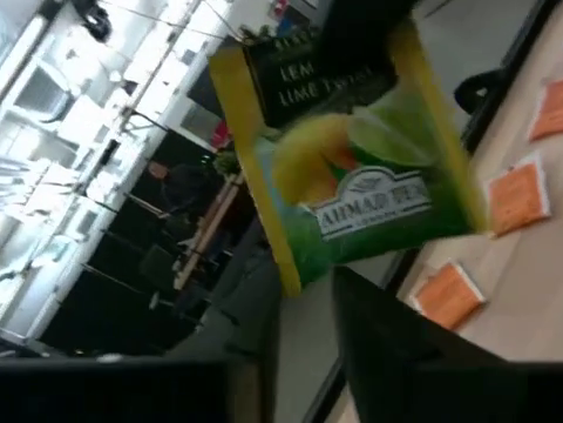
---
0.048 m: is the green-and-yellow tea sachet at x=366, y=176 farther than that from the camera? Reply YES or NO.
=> YES
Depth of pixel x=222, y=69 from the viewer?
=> Roughly 0.11 m
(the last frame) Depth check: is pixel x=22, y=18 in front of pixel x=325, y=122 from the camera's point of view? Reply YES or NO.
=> NO
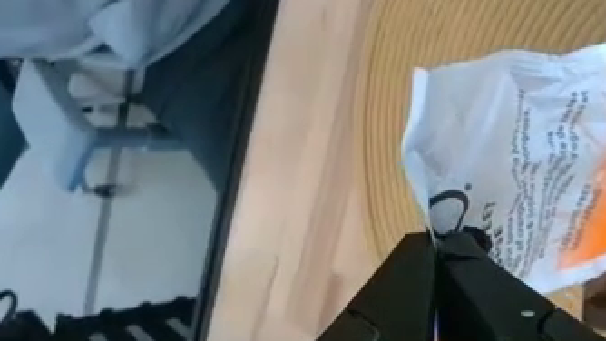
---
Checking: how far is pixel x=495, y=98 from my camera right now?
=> Roughly 0.11 m
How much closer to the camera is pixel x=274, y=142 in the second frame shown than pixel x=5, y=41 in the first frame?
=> 2.35 m
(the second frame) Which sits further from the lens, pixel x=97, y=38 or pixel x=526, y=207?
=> Pixel x=97, y=38
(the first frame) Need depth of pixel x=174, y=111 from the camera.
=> Roughly 4.26 m
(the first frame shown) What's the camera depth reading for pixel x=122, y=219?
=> Roughly 4.18 m
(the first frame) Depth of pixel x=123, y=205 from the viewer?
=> Roughly 4.18 m
